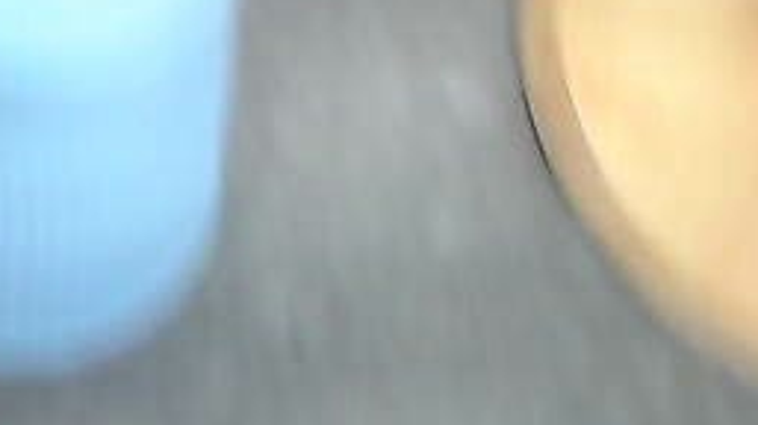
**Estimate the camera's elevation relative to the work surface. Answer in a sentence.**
The camera is 28.0 centimetres above the work surface.

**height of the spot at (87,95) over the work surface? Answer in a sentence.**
The spot at (87,95) is 9.5 centimetres above the work surface.

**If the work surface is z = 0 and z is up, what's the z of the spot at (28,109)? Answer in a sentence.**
Measured up from the work surface, the spot at (28,109) is at 9.3 centimetres.

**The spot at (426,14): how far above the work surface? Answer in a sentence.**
Measured up from the work surface, the spot at (426,14) is at 0.0 centimetres.

